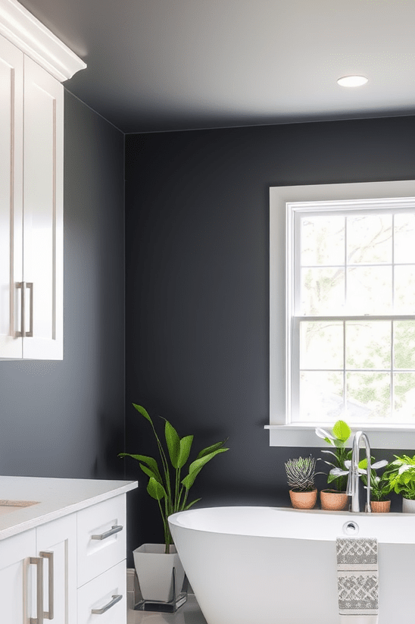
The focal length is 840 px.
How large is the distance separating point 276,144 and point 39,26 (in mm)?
1917

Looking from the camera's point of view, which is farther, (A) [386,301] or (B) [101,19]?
(A) [386,301]

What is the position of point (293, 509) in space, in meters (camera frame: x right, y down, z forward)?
(0.45, 1.05, 4.37)

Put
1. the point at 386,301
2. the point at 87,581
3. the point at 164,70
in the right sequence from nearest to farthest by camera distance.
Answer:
the point at 87,581, the point at 164,70, the point at 386,301

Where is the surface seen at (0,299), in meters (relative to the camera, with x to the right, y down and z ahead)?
(-0.69, -0.04, 2.82)

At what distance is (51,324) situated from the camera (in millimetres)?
3209

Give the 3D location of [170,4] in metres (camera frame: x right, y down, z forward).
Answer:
(-0.13, -1.11, 3.14)

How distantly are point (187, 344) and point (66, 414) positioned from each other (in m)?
0.93

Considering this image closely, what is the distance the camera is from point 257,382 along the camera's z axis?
465 centimetres

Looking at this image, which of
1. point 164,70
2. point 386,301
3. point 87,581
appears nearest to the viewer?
point 87,581

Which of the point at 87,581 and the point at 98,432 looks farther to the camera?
the point at 98,432

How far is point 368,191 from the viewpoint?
453 cm

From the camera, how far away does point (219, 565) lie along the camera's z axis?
3.62m

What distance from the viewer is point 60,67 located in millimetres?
3324

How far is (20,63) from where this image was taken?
118 inches

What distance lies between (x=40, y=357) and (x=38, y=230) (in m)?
0.47

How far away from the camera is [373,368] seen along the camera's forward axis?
458 cm

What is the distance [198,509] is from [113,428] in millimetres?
652

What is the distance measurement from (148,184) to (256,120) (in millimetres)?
723

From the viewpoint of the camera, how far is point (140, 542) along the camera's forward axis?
4772mm

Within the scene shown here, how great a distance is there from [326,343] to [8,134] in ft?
7.69

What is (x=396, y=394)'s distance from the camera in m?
4.52

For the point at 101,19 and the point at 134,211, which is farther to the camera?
the point at 134,211
